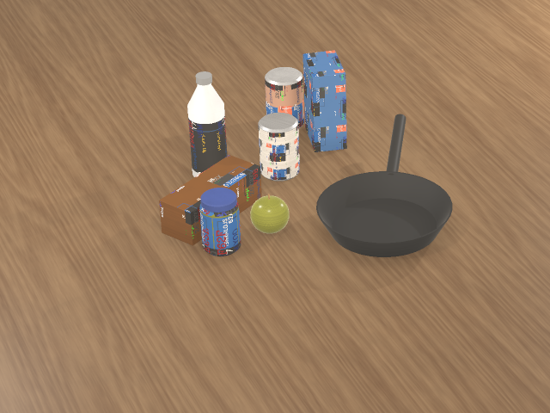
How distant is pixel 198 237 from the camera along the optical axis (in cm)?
289.4

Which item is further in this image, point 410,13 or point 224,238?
point 410,13

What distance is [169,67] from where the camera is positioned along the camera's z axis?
11.427 ft

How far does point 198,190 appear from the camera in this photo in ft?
9.557

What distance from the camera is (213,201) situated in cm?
281.0

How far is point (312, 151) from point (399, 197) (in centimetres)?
24.7

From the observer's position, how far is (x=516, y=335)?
2.629m

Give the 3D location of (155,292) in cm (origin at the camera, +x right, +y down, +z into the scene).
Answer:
(-20.1, 14.6, 276.8)

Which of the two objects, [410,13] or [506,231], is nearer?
[506,231]

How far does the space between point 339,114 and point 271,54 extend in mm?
446

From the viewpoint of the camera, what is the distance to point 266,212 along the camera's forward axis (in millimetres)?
2873

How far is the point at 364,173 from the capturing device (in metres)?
2.990

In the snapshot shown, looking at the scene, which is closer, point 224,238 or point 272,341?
point 272,341

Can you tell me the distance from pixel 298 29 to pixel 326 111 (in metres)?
0.551

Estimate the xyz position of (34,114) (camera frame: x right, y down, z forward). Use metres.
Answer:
(-0.487, -0.185, 3.325)

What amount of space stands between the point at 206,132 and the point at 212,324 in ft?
1.543

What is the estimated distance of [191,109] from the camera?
9.879ft
